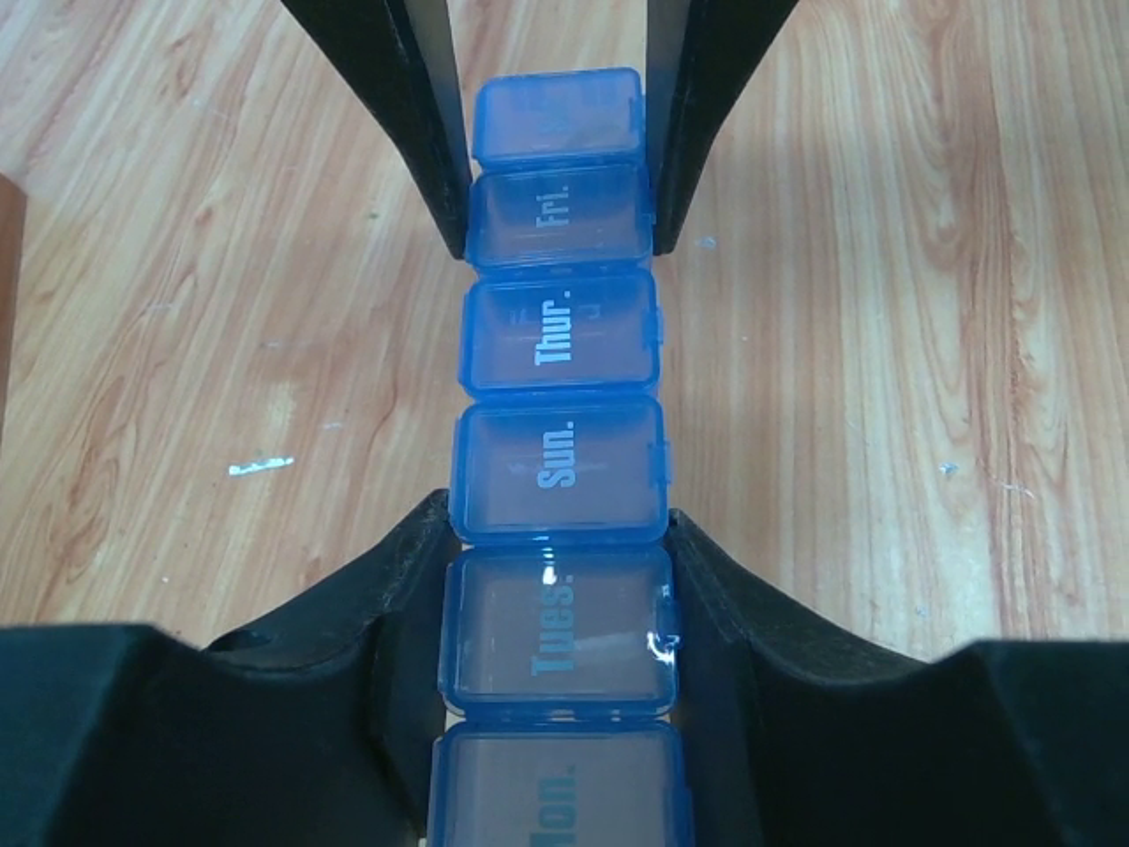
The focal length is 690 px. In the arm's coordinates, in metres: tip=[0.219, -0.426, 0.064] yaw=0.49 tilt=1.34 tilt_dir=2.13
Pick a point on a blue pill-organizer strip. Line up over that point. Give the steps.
Blue pill-organizer strip: at (560, 336)
Where the gripper would land: (572, 515)
Error right in the image: about 0.006 m
Error up in the image: about 0.026 m
Image right, in the arm's axes = (cos(yaw), sin(yaw)) = (cos(0.49), sin(0.49)) = (0.882, 0.471)
Image up, in the arm's axes = (-sin(yaw), cos(yaw)) = (-0.471, 0.882)
Move = error right * image right + error up * image up = 0.006 * (0.882, 0.471) + 0.026 * (-0.471, 0.882) = (-0.007, 0.026) m
Goal = tip + move = (0.219, -0.426) + (-0.007, 0.026) = (0.212, -0.400) m
Distance to move = sqrt((-0.007)^2 + 0.026^2) = 0.027 m
Lined up to begin with (within 0.02 m)? 0.027 >= 0.02, so no
